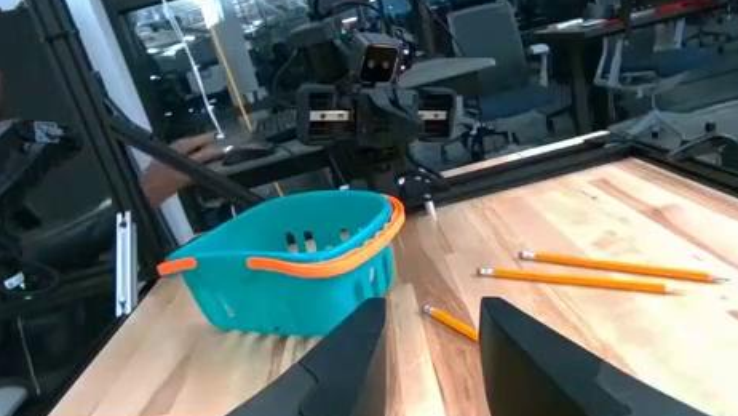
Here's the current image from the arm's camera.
What's the depth to point (510, 52)? Answer in a sentence. The distance between the lens and point (510, 52) is 3.23 m.
Give me the depth of point (531, 52). Answer in a sentence. The z-distance from the camera to point (531, 52) is 3.35 m.
what is distance of point (559, 100) to the camera
Answer in a sentence. The range from the camera to point (559, 100) is 3.28 m.
distance from camera to point (211, 74)? Answer in a sentence. The scene depth at point (211, 74) is 3.46 m.
